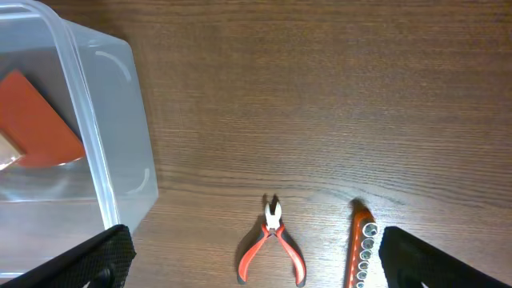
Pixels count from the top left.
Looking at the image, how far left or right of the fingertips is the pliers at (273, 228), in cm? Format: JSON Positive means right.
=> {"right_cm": 2.0}
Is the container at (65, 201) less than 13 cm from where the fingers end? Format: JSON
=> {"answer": false}
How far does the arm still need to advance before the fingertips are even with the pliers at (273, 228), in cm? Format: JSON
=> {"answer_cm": 14.1}
